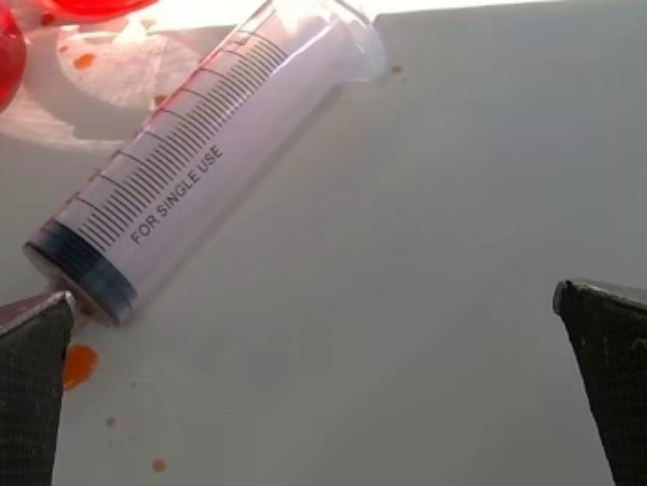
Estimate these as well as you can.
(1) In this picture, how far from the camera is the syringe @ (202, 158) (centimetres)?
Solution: Roughly 21.7 centimetres.
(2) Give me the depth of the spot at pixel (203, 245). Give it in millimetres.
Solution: Roughly 225 millimetres.
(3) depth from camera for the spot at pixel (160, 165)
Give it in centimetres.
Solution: Roughly 21.3 centimetres.
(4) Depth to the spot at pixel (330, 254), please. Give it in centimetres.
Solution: Roughly 21.7 centimetres.
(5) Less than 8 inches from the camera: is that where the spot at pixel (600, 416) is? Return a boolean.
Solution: True
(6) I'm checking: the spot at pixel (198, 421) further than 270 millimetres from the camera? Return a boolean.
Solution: False
